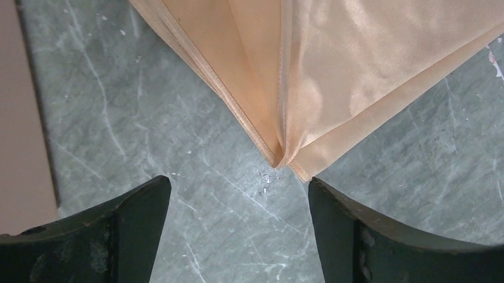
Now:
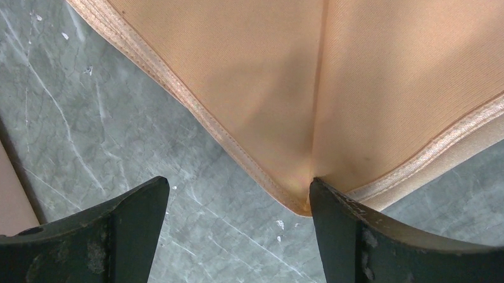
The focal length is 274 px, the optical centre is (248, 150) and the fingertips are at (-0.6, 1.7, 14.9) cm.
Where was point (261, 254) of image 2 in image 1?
[250, 205]
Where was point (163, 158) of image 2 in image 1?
[184, 128]
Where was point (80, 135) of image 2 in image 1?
[115, 109]
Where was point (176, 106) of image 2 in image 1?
[202, 89]
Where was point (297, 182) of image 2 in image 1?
[280, 140]
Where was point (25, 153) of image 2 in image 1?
[55, 125]
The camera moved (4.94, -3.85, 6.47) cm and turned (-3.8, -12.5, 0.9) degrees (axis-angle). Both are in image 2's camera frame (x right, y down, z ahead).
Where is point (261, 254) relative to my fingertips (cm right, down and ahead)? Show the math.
Same point in image 1: (250, 205)
Lens distortion: small
With the camera's turn undone = (250, 205) rotated by (3.8, 12.5, -0.9) degrees = (311, 187)
Disparity in y = 187 - 254 = -67 px
Pixels from centre = 187 - 150 = 37 px
Depth = (focal length * move down - pixels from centre * move ahead) / disparity = (274 * (-3.85) - 37 * 6.47) / (-67) = (-1054.9 - 239.39) / (-67) = -1294.29 / (-67) = 19.3 cm
Right of the camera = (x - centre x) * depth / focal length = (261 - 248) * 19.3 / 274 = 0.9 cm
Down from the camera = (y - centre y) * depth / focal length = (254 - 150) * 19.3 / 274 = 7.3 cm
Offset = (right, down, depth) - fingertips = (0.9, 7.3, 19.3) - (-0.6, 1.7, 14.9) = (1.5, 5.6, 4.4) cm
Is that point where the fingertips would close? no
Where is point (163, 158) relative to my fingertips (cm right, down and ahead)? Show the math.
Same point in image 1: (184, 128)
Lens distortion: small
With the camera's turn undone = (184, 128) rotated by (3.8, 12.5, -0.9) degrees = (244, 111)
Disparity in x = 244 - 163 = 81 px
Pixels from centre = 244 - 248 = -4 px
Depth = (focal length * move right - pixels from centre * move ahead) / disparity = (274 * 4.94 - (-4) * 6.47) / 81 = (1353.56 - (-25.88)) / 81 = 1379.44 / 81 = 17.0 cm
Right of the camera = (x - centre x) * depth / focal length = (163 - 248) * 17.0 / 274 = -5.3 cm
Down from the camera = (y - centre y) * depth / focal length = (158 - 150) * 17.0 / 274 = 0.5 cm
Offset = (right, down, depth) - fingertips = (-5.3, 0.5, 17.0) - (-0.6, 1.7, 14.9) = (-4.7, -1.2, 2.1) cm
Is that point where the fingertips would close? no
